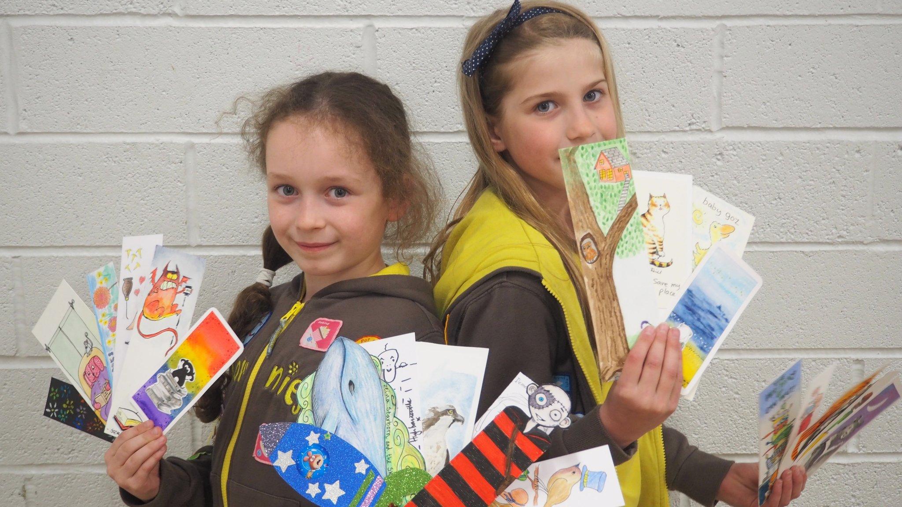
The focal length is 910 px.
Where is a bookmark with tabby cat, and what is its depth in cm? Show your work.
Pixel: (666, 230)
Edges: (662, 172), (666, 315)
Apparent span = sqrt((666 - 662)^2 + (315 - 172)^2) = 143 px
Physical span ≈ 13.0 cm
Depth = focal length * physical span / apparent span = 910 * 13.0 / 143 = 82.7 cm
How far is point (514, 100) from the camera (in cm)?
98.0
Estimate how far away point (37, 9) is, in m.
1.162
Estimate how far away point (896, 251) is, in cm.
121.2
